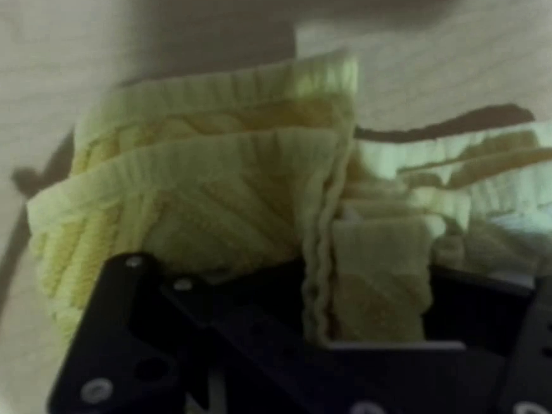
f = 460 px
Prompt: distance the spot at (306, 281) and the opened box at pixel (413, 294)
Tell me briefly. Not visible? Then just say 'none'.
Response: none

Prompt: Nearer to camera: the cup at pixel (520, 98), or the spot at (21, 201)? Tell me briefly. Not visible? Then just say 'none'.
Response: none

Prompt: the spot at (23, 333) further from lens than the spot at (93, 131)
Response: yes

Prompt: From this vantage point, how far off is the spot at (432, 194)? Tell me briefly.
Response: About 0.142 m from the camera.

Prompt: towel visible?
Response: yes

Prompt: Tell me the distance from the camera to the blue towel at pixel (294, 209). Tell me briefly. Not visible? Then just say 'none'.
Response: none

